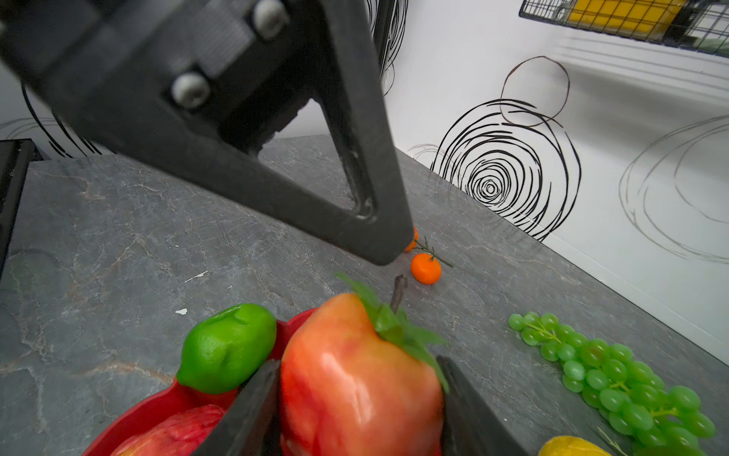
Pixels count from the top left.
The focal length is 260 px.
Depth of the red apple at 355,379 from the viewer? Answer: 72 millimeters
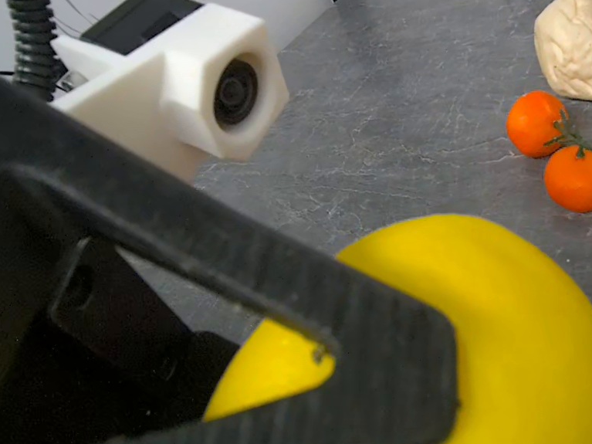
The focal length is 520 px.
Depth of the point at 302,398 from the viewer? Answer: 63 millimeters
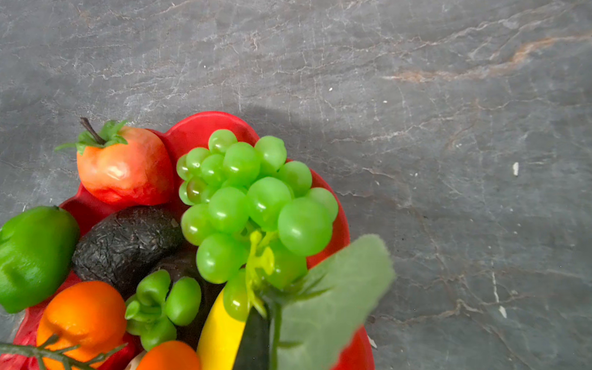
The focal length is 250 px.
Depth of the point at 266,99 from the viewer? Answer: 233 millimeters
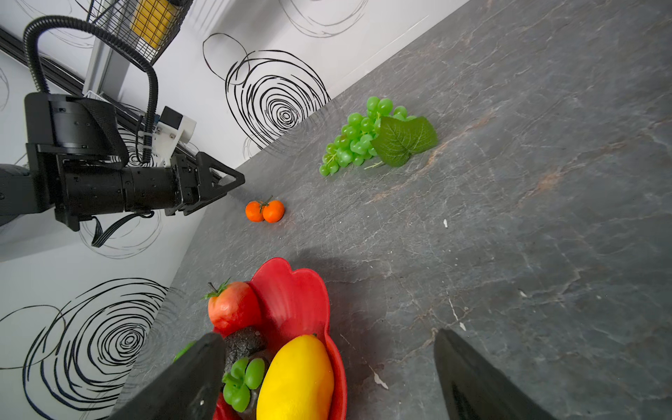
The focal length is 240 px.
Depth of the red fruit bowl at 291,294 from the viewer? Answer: 302 millimeters
